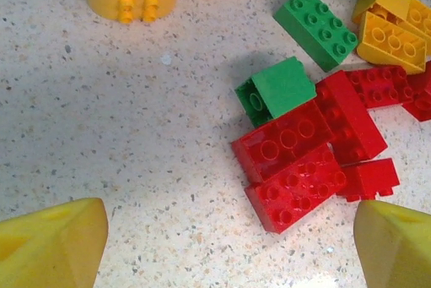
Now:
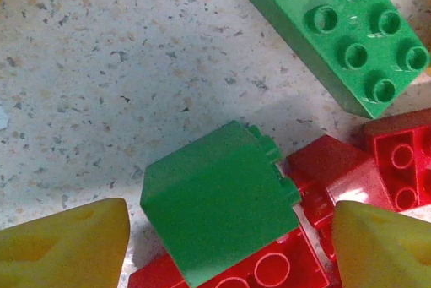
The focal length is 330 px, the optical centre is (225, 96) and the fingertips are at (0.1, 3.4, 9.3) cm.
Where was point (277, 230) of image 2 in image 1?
[308, 94]
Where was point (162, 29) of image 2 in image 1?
[239, 28]
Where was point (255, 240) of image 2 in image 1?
[300, 98]
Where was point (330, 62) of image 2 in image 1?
[316, 38]
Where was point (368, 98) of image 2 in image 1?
[335, 53]
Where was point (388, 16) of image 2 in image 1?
[336, 20]
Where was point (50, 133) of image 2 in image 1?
[190, 69]
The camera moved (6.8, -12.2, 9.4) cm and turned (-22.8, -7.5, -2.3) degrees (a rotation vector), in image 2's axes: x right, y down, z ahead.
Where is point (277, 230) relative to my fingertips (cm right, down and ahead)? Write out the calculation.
In image 1: (308, 94)
Lens distortion: small
Without the rotation = (308, 94) rotated by (22.8, 7.5, 2.3) degrees = (369, -44)
Shift in y = -44 − 230 = -274 px
Pixels from centre = -44 − 96 = -140 px
Depth = (focal length × move down − pixels from centre × move ahead) ÷ shift = (330 × (-12.2) − (-140) × 9.4) ÷ (-274) = (-4026 − (-1316)) ÷ (-274) = -2710 ÷ (-274) = 9.9 cm
Right of the camera = (x − centre x) × depth ÷ focal length = (277 − 225) × 9.9 ÷ 330 = 1.6 cm
Down from the camera = (y − centre y) × depth ÷ focal length = (230 − 96) × 9.9 ÷ 330 = 4.0 cm
Offset = (right, down, depth) − fingertips = (1.6, 4.0, 9.9) − (0.1, 3.4, 9.3) = (1.5, 0.6, 0.6) cm
If I closed now, would that point be between the fingertips? yes
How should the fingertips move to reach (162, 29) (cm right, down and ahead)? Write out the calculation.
In image 1: (239, 28)
Lens distortion: small
Without the rotation = (239, 28) rotated by (22.8, 7.5, 2.3) degrees = (297, -131)
Shift in y = -131 − 29 = -160 px
Pixels from centre = -131 − 96 = -227 px
Depth = (focal length × move down − pixels from centre × move ahead) ÷ shift = (330 × (-12.2) − (-227) × 9.4) ÷ (-160) = (-4026 − (-2133.8)) ÷ (-160) = -1892.2 ÷ (-160) = 11.8 cm
Right of the camera = (x − centre x) × depth ÷ focal length = (162 − 225) × 11.8 ÷ 330 = -2.3 cm
Down from the camera = (y − centre y) × depth ÷ focal length = (29 − 96) × 11.8 ÷ 330 = -2.4 cm
Offset = (right, down, depth) − fingertips = (-2.3, -2.4, 11.8) − (0.1, 3.4, 9.3) = (-2.4, -5.8, 2.5) cm
If I closed now, would that point be between the fingertips? no
